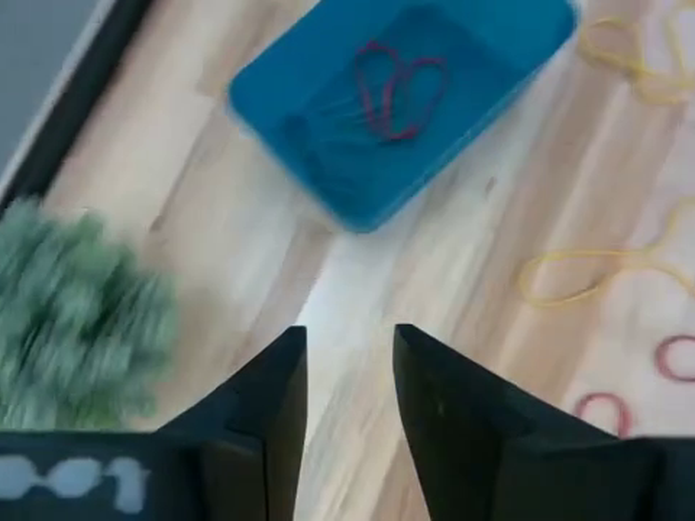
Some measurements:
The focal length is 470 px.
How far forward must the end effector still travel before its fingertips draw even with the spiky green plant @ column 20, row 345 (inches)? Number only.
3
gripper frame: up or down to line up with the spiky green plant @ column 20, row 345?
down
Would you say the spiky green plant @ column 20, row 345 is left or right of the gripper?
left
